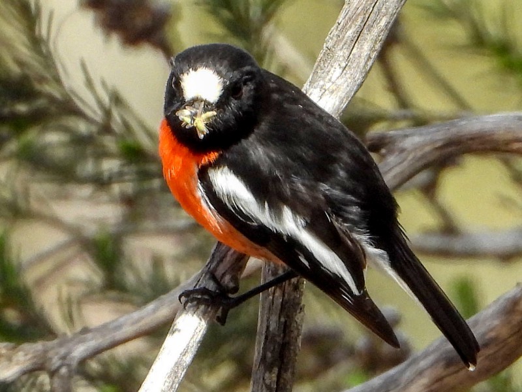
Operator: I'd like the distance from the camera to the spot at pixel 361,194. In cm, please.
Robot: 28.3
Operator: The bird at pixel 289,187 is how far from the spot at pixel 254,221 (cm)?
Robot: 1.2
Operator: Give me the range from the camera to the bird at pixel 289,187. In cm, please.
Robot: 27.4
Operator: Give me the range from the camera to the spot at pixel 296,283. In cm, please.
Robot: 29.6
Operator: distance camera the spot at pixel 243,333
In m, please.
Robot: 0.363
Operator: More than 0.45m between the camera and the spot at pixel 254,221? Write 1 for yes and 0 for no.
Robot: 0
